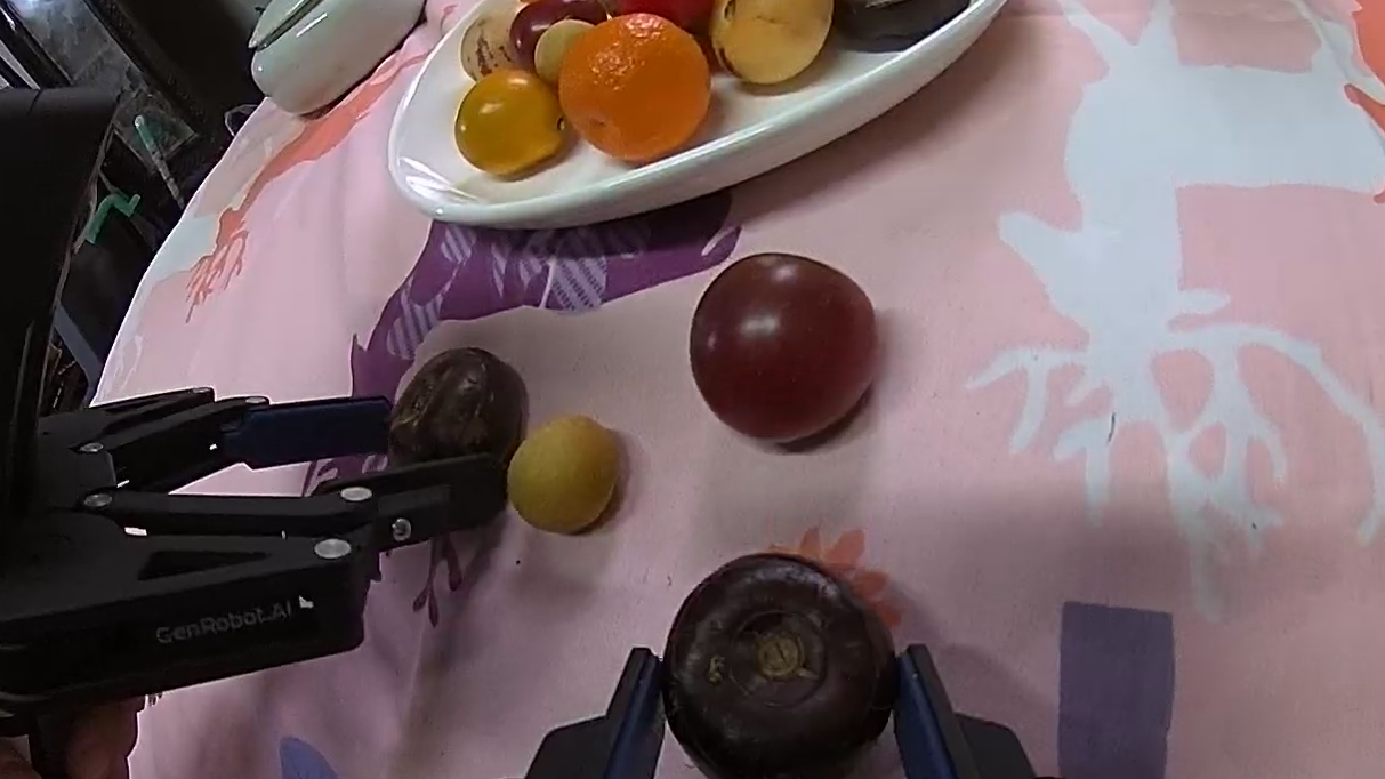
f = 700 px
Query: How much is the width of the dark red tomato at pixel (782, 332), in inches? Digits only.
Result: 1.5
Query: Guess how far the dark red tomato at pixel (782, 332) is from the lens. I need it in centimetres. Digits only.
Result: 13.6
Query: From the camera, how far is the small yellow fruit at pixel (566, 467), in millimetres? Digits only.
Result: 155
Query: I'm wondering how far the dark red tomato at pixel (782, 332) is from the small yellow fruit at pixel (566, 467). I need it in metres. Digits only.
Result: 0.059
